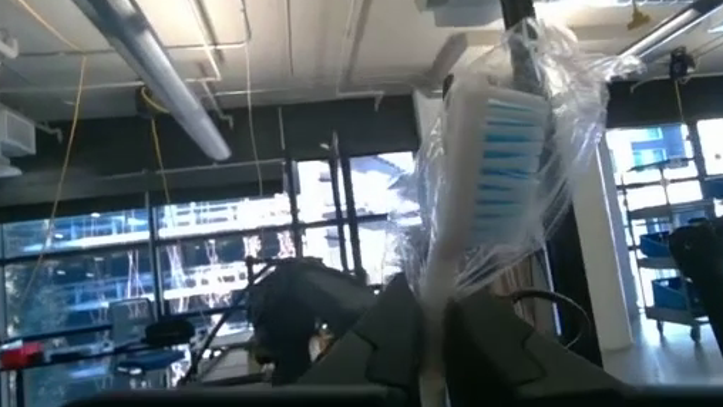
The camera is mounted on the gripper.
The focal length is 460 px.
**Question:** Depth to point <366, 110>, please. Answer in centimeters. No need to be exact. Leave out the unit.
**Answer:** 486

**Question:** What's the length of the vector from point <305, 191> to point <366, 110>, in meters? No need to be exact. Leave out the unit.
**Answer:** 1.07

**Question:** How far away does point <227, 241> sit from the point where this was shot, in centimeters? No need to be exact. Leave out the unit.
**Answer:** 456

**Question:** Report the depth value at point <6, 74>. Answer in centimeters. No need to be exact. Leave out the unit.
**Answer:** 377

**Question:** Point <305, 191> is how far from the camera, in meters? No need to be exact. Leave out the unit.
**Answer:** 4.67

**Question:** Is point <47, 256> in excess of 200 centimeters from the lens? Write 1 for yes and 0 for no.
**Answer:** 1

